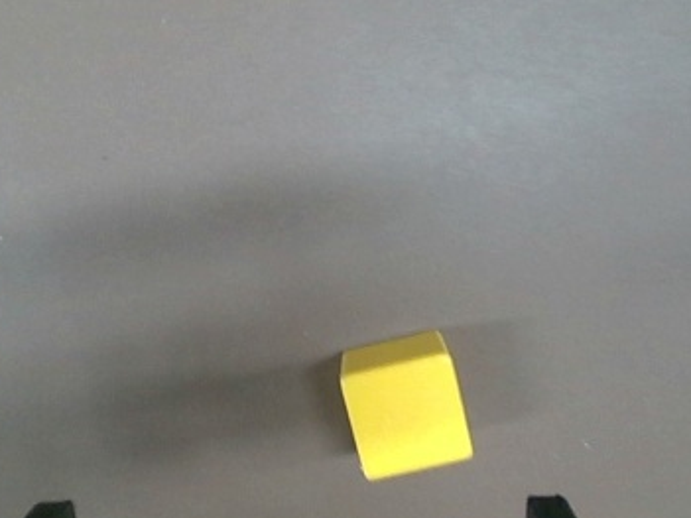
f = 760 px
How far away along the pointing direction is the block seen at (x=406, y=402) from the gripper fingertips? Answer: 17.5 centimetres
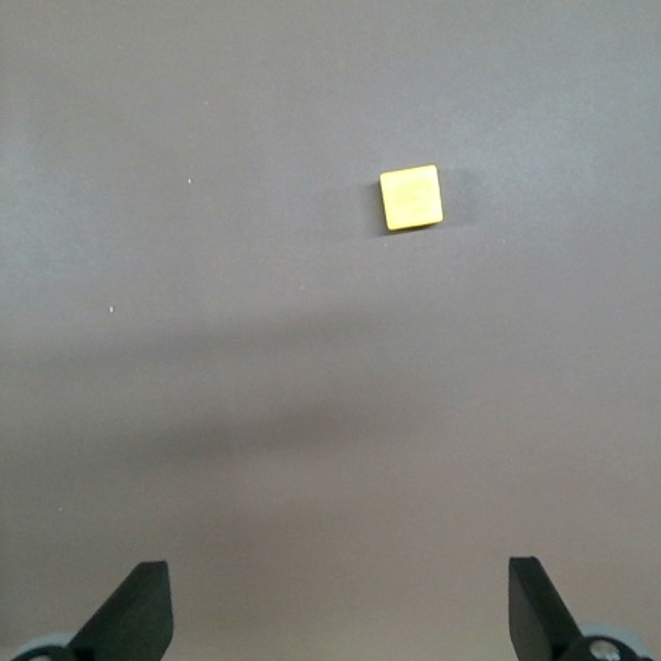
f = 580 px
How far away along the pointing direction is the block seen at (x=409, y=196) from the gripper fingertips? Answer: 37.1 centimetres
